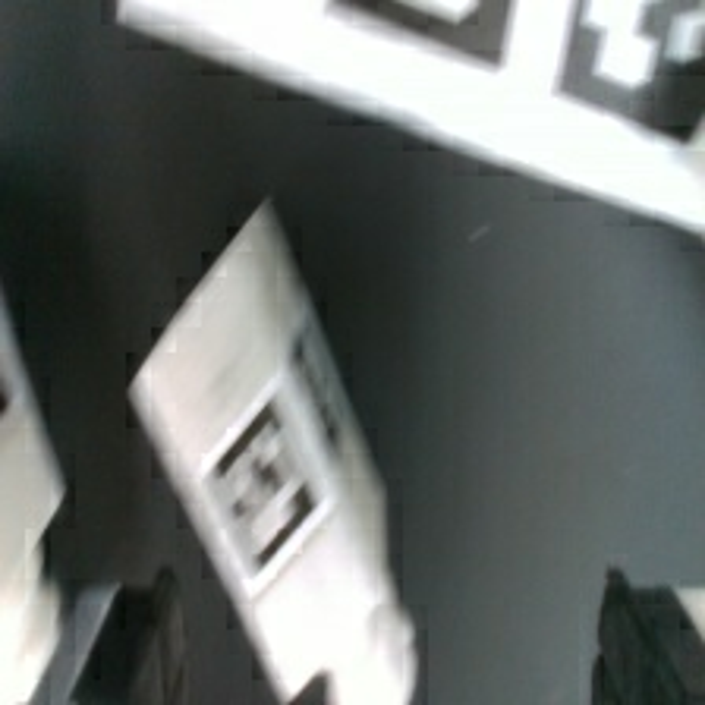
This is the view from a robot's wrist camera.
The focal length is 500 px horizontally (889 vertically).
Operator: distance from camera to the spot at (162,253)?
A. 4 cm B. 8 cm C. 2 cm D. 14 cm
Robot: D
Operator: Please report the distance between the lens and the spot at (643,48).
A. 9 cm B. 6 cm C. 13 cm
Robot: C
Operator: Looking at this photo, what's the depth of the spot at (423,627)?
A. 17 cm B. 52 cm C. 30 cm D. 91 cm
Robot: A
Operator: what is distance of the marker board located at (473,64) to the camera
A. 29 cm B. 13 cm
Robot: B
